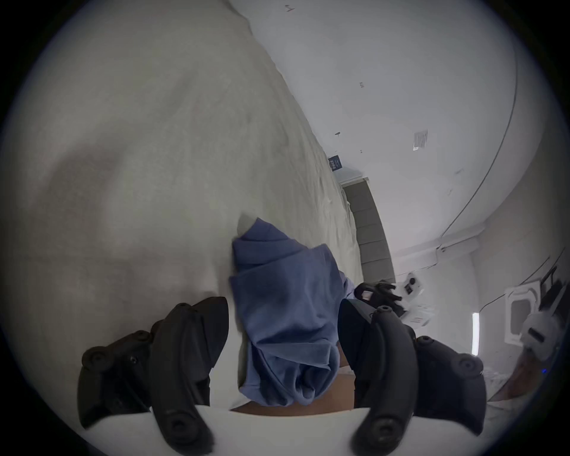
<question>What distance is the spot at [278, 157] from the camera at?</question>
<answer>The depth is 24.2 centimeters.</answer>
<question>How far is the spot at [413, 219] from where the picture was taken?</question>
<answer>The camera is 253.9 centimeters from the spot at [413, 219].</answer>
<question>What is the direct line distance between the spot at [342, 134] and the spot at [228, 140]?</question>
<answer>roughly 129.6 centimeters</answer>
